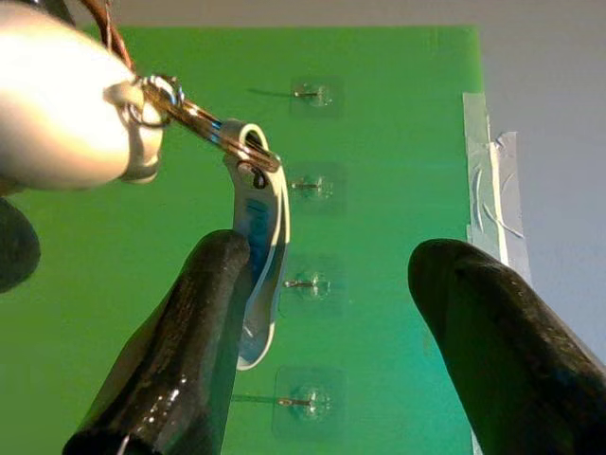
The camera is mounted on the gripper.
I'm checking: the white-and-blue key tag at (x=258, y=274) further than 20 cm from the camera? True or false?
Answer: false
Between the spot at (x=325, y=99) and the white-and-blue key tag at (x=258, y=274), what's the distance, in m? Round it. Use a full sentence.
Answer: Taking depth into account, the spot at (x=325, y=99) and the white-and-blue key tag at (x=258, y=274) are 0.32 m apart.
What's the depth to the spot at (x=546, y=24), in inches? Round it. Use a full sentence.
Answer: Seen from the camera, the spot at (x=546, y=24) lies at a depth of 18 in.
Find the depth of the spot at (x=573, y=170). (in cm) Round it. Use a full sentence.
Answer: The estimated depth of the spot at (x=573, y=170) from the camera is 39 cm.
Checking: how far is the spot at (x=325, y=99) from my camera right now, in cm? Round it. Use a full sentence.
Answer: From the lens, the spot at (x=325, y=99) is about 39 cm away.
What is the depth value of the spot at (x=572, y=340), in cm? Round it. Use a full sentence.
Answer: The estimated depth of the spot at (x=572, y=340) from the camera is 6 cm.
